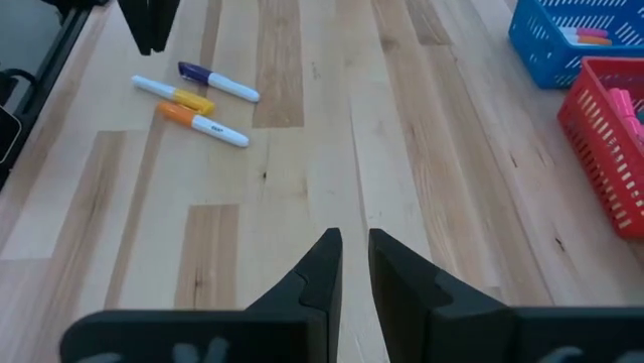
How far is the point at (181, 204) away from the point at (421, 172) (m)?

0.192

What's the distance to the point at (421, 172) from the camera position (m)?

0.271

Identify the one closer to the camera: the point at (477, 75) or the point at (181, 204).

point at (181, 204)

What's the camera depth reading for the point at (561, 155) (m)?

0.288

